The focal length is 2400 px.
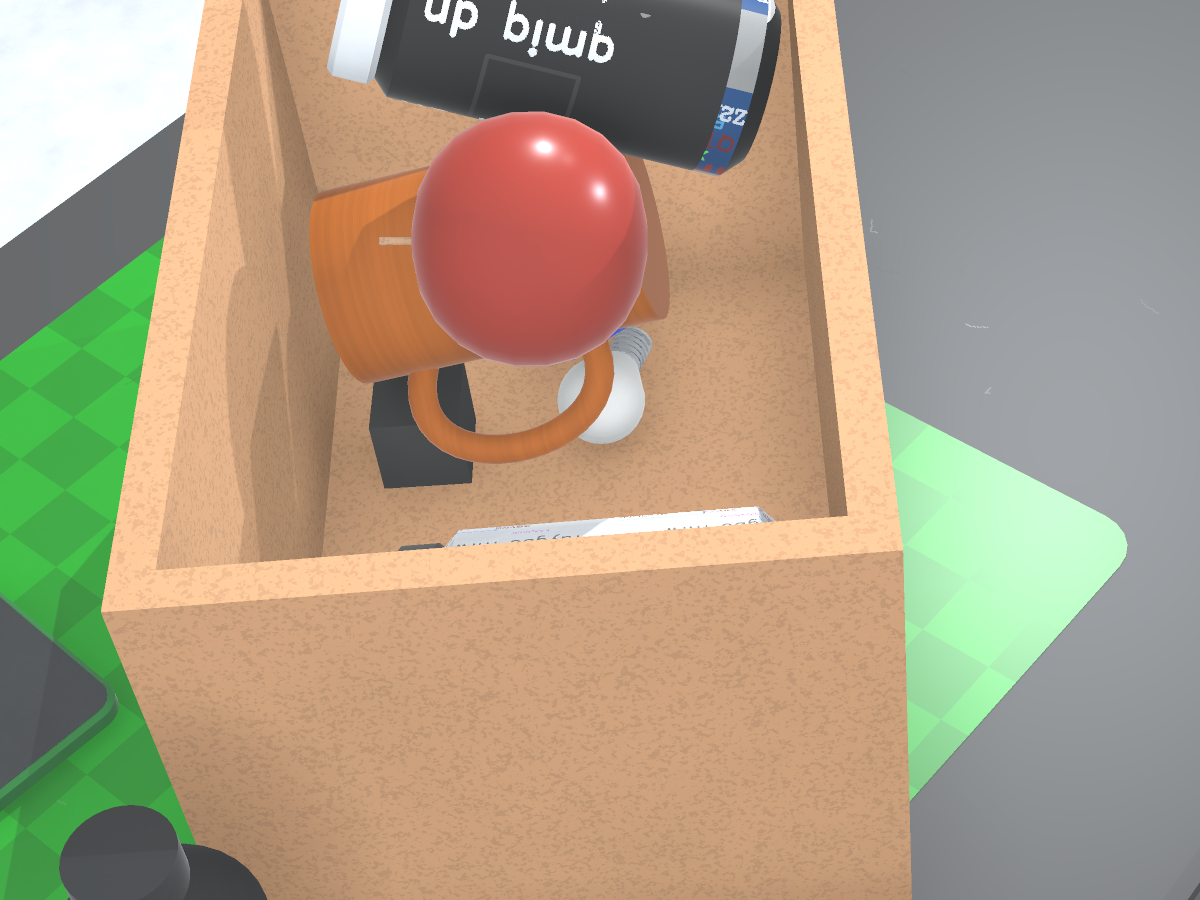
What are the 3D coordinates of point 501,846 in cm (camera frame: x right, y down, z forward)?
(-2.8, 11.2, 67.9)

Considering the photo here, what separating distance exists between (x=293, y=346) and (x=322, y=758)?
7.98 inches

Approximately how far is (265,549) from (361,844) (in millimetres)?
108

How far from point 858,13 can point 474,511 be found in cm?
30.8

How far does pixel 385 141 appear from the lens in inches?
33.91

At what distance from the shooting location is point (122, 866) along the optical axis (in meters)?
0.595

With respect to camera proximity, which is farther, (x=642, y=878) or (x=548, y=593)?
(x=642, y=878)

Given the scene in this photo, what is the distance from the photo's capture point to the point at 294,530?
2.581ft

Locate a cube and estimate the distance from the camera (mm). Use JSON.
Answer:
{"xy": [406, 439], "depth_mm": 830}

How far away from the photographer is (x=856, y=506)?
23.54 inches

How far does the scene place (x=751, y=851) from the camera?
0.682 metres

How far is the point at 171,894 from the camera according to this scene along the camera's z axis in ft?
1.956

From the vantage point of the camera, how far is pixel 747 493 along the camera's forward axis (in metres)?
0.829

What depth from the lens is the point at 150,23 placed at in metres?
2.459

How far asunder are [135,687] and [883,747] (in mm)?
199

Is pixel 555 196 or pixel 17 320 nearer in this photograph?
pixel 555 196

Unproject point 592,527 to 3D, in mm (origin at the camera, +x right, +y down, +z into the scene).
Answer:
(-2, 23, 718)
